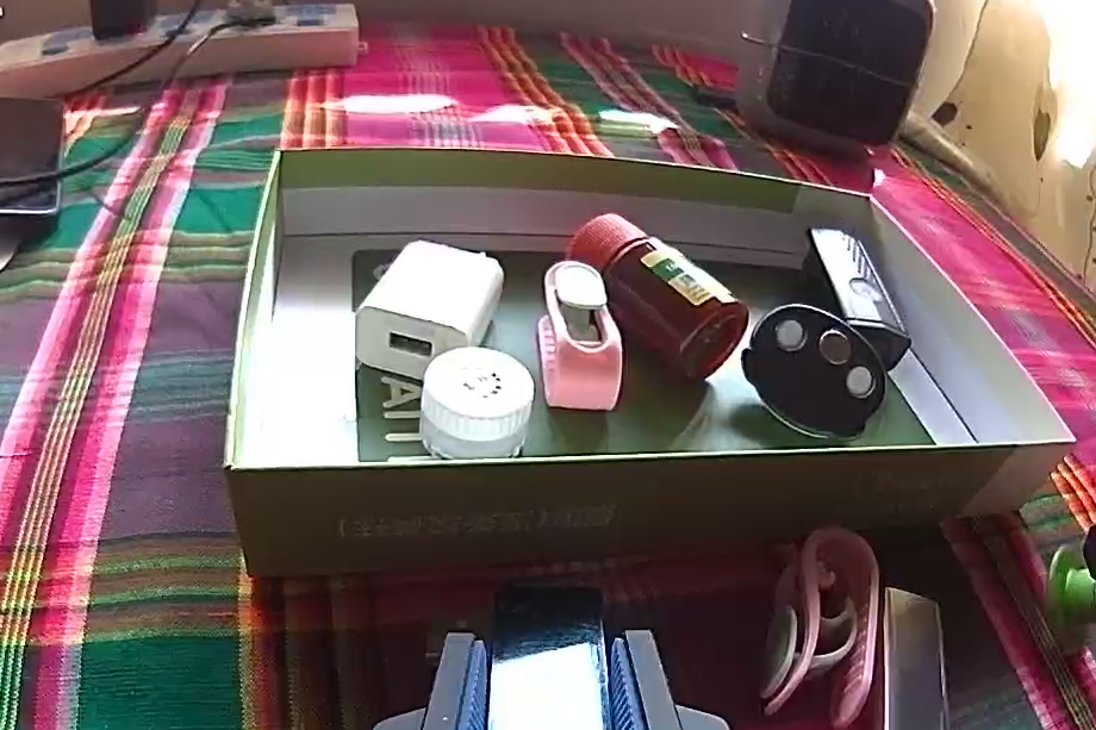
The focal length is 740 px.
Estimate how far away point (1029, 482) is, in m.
0.200
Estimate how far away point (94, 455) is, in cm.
16.8
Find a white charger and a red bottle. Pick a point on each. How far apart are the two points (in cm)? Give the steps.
White charger: pixel (434, 303), depth: about 19.5 cm
Red bottle: pixel (672, 309), depth: about 20.4 cm
Gap across the image: about 6.7 cm
Depth gap = 20.4 - 19.5 = 0.9 cm
Straight-line distance = sqrt(gap across the image^2 + depth gap^2) = sqrt(6.7^2 + 0.9^2) = 6.8 cm
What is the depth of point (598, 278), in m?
0.214
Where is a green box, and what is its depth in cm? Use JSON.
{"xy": [692, 469], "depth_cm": 15.3}
